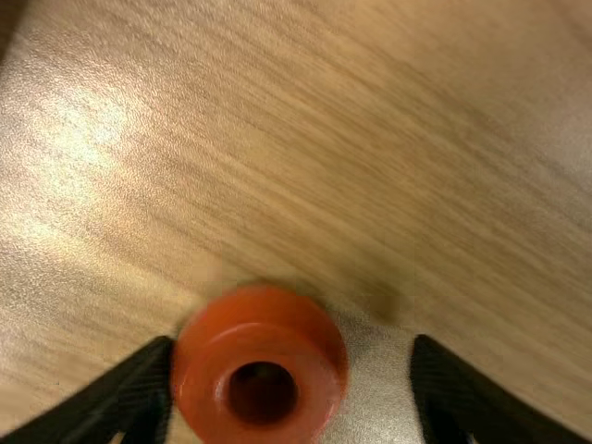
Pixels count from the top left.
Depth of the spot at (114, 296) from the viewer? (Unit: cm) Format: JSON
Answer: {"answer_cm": 9.5}
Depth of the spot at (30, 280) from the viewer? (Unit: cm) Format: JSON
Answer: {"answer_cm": 9.2}
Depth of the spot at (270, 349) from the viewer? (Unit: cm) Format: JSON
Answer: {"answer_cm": 8.1}
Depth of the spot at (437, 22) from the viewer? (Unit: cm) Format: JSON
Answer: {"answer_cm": 8.5}
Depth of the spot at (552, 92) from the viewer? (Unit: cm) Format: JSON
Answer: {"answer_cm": 9.1}
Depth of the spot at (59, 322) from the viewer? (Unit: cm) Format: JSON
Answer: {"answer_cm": 9.6}
